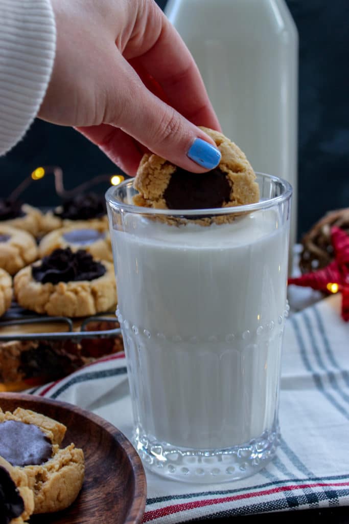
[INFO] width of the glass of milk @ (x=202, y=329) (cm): 7.0
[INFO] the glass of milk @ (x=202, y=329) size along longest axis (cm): 12.0
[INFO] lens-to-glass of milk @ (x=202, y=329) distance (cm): 40.1
